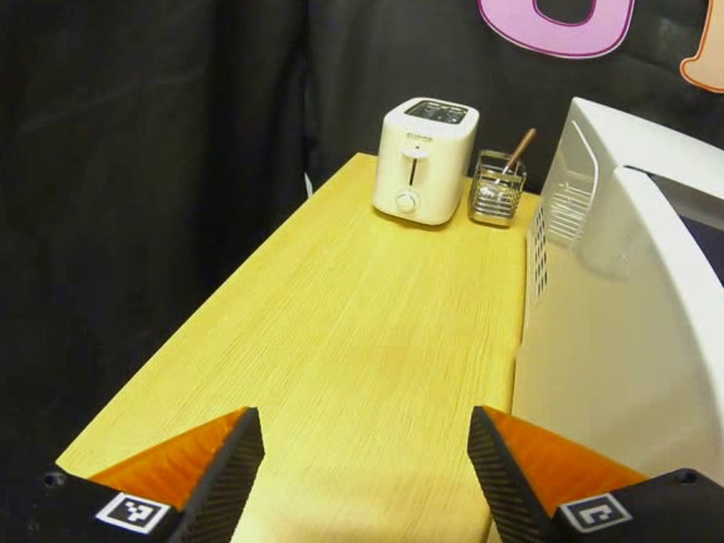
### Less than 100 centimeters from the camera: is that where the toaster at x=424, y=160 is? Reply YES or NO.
YES

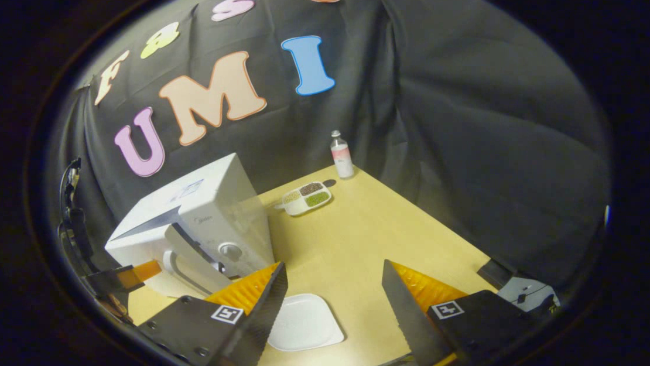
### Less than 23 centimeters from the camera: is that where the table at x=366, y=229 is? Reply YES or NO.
NO

